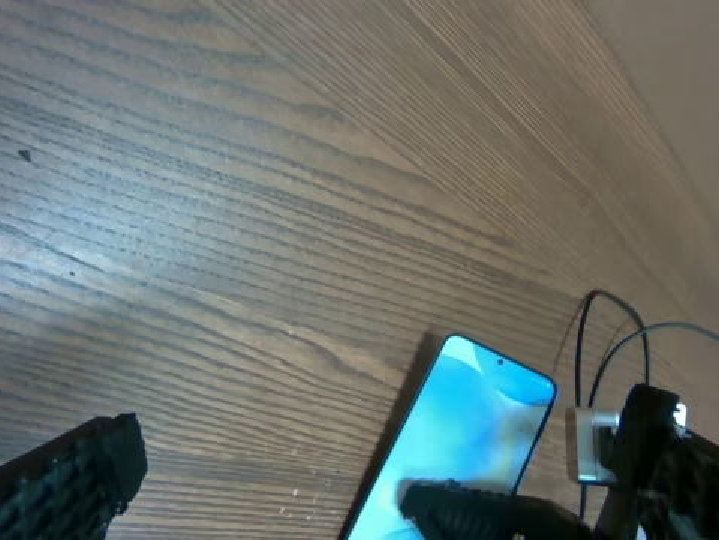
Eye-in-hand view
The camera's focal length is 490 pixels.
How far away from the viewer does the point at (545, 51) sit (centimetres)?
Approximately 41.9 centimetres.
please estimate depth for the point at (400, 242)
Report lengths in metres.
0.309 metres or so.
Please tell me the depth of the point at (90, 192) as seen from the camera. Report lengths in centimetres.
Somewhere near 19.4 centimetres.
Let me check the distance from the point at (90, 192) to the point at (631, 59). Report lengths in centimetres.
Looks like 53.8 centimetres.
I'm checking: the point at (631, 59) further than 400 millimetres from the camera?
yes
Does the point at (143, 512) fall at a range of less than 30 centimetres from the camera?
yes
